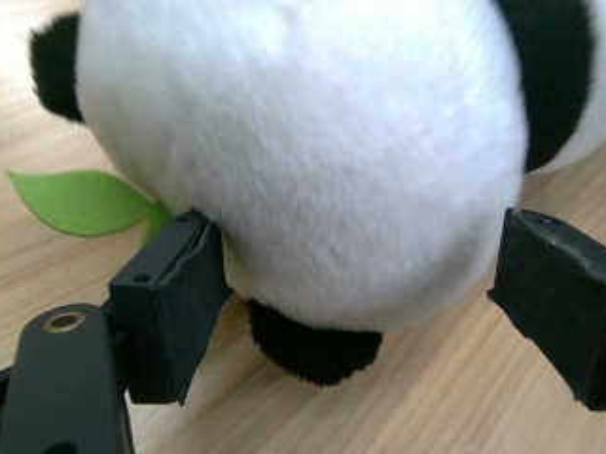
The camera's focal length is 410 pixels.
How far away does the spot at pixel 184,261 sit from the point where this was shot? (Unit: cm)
7.5cm
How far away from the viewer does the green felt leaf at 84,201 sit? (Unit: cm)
16.6cm
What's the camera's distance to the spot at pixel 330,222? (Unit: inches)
4.0in
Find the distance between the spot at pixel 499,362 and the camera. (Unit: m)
0.162m
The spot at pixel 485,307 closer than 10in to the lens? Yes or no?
yes
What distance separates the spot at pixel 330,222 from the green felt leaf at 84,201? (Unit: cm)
11.4cm
